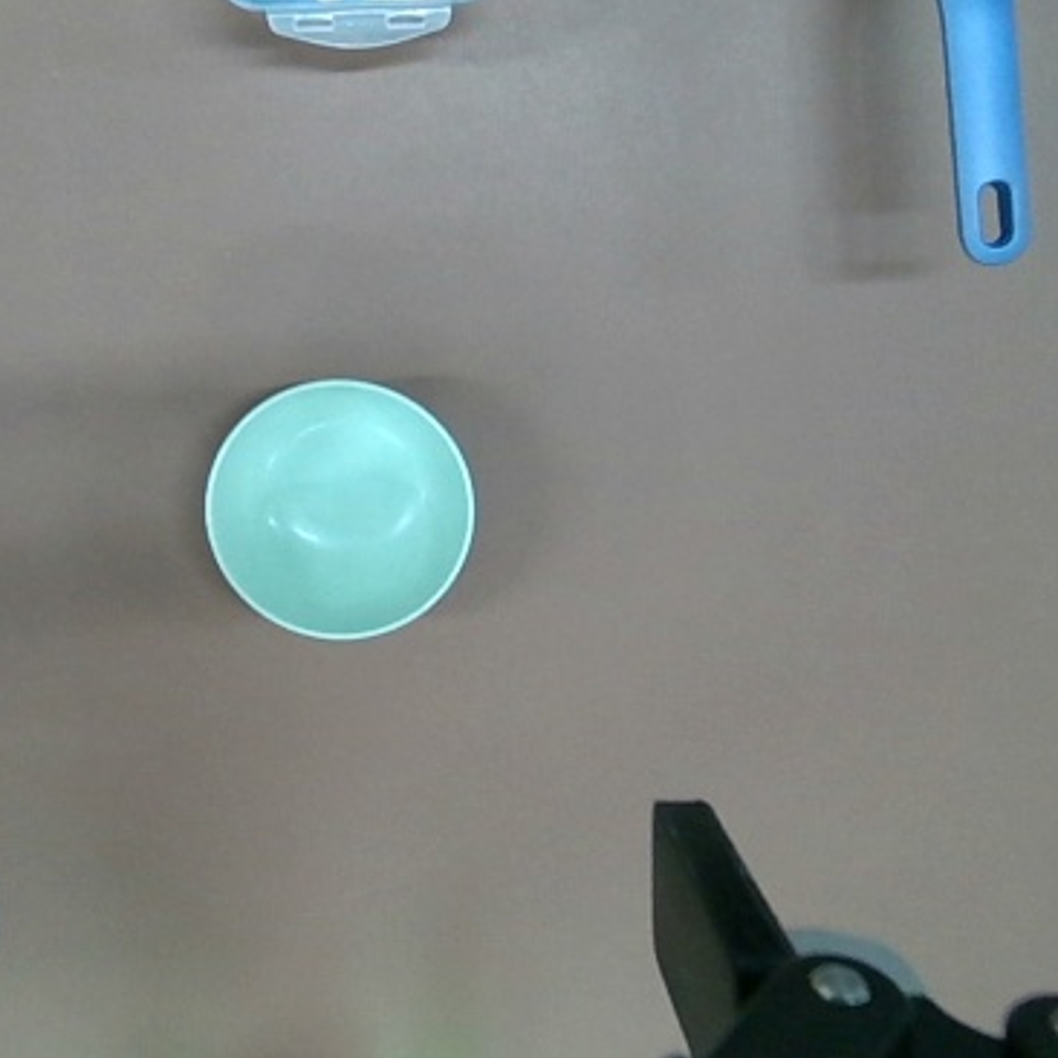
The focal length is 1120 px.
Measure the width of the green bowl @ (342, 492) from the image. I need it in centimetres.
13.6 centimeters

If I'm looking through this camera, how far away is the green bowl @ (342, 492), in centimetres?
60.4 centimeters

